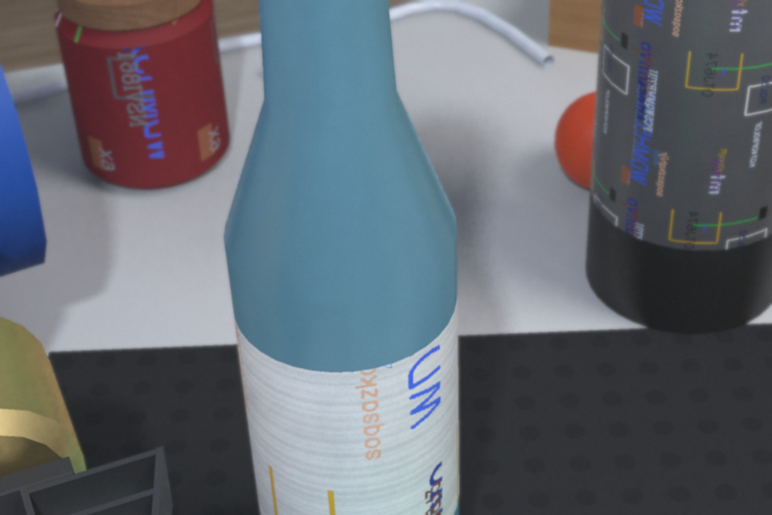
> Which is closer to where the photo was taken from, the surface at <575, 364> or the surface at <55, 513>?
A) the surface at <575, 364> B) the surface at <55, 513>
B
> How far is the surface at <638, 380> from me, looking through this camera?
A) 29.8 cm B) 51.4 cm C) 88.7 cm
B
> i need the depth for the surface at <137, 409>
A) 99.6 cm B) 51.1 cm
B
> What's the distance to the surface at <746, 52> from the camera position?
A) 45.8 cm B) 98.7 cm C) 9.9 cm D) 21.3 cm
A
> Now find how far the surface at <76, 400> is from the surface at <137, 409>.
2.4 cm.
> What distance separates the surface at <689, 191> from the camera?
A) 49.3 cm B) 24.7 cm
A
